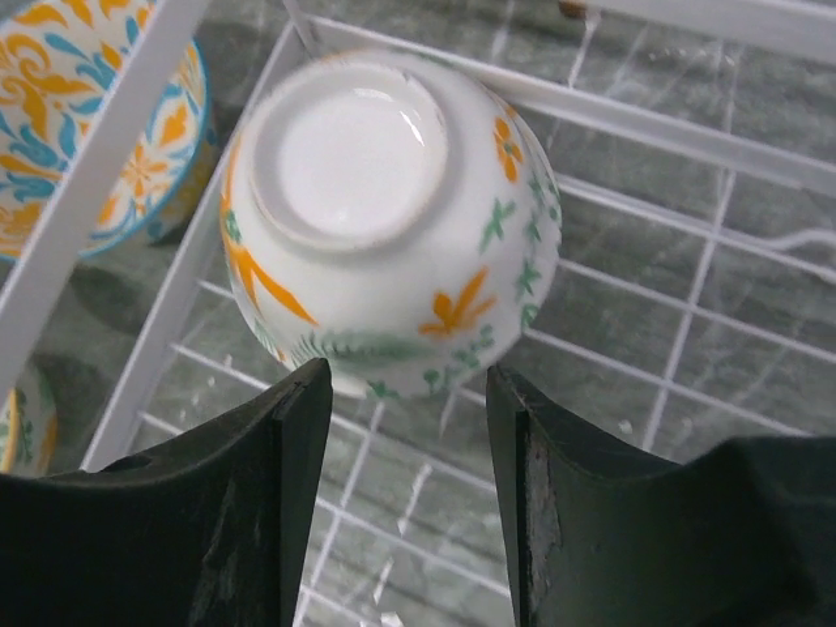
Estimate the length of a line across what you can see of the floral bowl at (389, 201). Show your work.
Actual span ≈ 10.5 cm
Opposite edges: (233, 145), (539, 306)
Span in pixels = √((539 - 233)² + (306 - 145)²) = 346 px
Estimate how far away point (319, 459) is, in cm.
13.0
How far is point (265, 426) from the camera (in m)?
0.094
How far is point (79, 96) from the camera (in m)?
0.243
